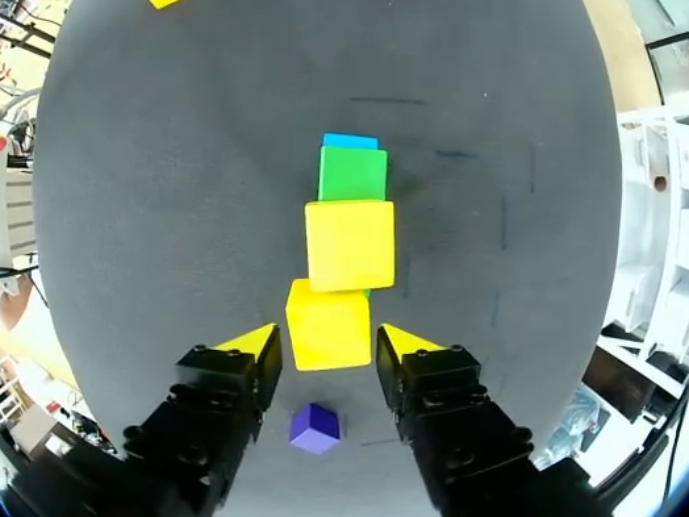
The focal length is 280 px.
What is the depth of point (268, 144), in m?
0.17
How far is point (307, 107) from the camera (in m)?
0.17
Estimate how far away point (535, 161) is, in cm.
18.0
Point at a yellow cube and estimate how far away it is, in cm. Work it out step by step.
Position in the image: (328, 322)
Edge pixels: (287, 324), (370, 324)
Size in pixels = 370 − 287 = 83 px
Actual size ≈ 3.0 cm
Depth = focal length × actual size / size in pixels = 280 × 3.0 / 83 = 10.1 cm
